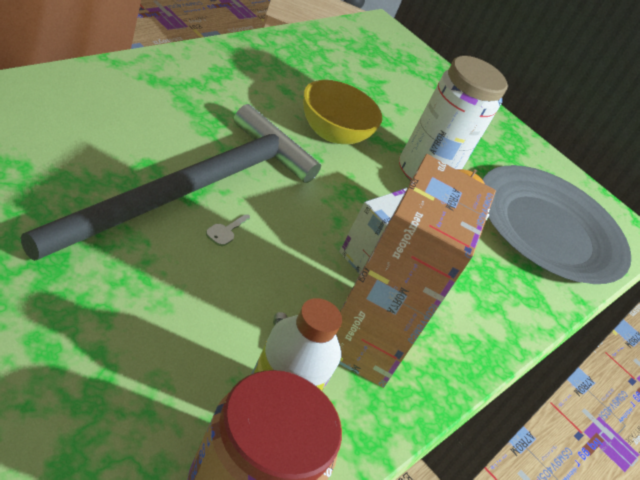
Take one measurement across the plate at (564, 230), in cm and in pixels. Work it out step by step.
Physical span ~ 19.7 cm
Edges: (484, 177), (627, 272)
Apparent span = sqrt((627 - 484)**2 + (272 - 177)**2) = 172 px
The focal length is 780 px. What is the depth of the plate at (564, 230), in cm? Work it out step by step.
Depth = focal length * physical span / apparent span = 780 * 19.7 / 172 = 89.3 cm
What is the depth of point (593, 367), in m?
1.94
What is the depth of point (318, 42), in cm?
107.0
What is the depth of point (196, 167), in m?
0.76
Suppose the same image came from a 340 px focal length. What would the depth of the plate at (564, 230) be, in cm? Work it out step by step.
Depth = focal length * physical span / apparent span = 340 * 19.7 / 172 = 38.9 cm
